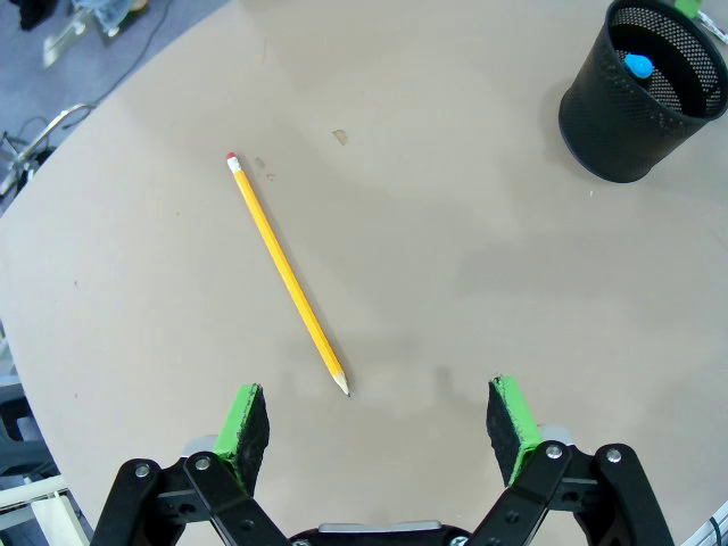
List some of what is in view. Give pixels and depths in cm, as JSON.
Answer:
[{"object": "yellow pencil", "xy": [287, 274], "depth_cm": 25.5}, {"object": "blue-capped pen", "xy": [637, 64], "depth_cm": 14.7}]

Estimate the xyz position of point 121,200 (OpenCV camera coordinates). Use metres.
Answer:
(-0.196, -0.063, 0.289)

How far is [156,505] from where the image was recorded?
0.277 feet

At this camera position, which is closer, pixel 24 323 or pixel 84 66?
pixel 24 323

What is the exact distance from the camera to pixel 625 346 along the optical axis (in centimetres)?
22.4

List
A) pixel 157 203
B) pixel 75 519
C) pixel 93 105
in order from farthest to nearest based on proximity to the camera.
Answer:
pixel 93 105
pixel 75 519
pixel 157 203

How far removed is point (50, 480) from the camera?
79.5 cm

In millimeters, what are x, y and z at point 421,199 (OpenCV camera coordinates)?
(36, -50, 254)

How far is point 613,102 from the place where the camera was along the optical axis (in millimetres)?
172

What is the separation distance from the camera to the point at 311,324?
0.249 meters

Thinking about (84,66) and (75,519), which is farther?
(84,66)

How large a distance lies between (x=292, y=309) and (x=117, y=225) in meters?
0.166

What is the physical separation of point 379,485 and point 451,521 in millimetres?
53

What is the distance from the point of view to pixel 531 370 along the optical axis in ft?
0.763

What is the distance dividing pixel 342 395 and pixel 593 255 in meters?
0.181

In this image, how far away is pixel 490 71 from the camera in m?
0.256

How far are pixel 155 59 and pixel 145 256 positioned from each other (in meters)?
0.184

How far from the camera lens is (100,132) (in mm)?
303
